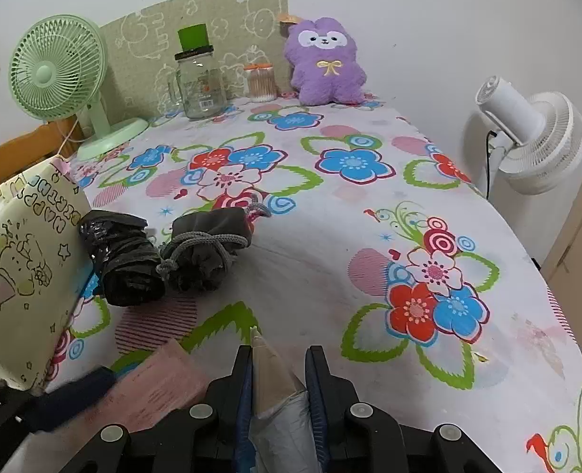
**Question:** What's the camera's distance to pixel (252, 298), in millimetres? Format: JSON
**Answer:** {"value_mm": 171}

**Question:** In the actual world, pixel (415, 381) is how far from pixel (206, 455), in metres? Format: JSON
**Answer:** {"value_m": 0.107}

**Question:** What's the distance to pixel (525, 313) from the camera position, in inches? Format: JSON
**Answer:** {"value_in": 5.5}

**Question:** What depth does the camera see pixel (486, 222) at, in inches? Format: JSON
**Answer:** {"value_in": 8.3}

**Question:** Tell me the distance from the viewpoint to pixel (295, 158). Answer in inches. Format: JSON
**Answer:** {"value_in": 12.4}

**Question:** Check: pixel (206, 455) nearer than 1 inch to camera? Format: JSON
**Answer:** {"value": false}

